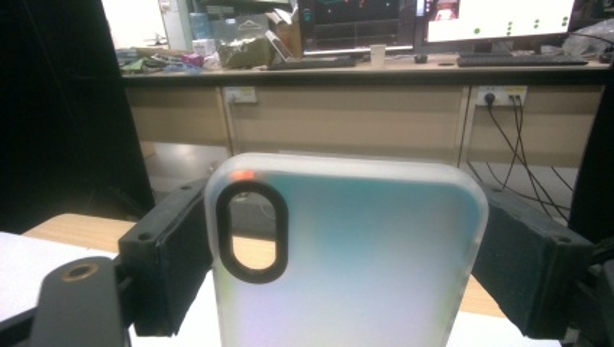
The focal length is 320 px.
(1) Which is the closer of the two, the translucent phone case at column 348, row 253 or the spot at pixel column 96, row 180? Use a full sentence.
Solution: For the translucent phone case at column 348, row 253 versus the spot at pixel column 96, row 180, closer to the camera is the translucent phone case at column 348, row 253.
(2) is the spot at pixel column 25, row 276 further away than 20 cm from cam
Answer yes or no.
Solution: Yes
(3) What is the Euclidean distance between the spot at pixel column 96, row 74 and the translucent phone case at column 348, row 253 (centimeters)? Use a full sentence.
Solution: The straight-line distance between the spot at pixel column 96, row 74 and the translucent phone case at column 348, row 253 is 148.1 cm.
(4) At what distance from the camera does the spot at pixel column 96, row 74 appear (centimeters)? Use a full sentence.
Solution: Relative to the camera, the spot at pixel column 96, row 74 sits at a depth of 122.8 cm.
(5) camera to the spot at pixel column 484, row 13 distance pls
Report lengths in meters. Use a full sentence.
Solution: Seen from the camera, the spot at pixel column 484, row 13 lies at a depth of 1.519 m.
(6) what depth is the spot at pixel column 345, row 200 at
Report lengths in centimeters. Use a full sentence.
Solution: In camera coordinates, the spot at pixel column 345, row 200 has a depth of 7.5 cm.
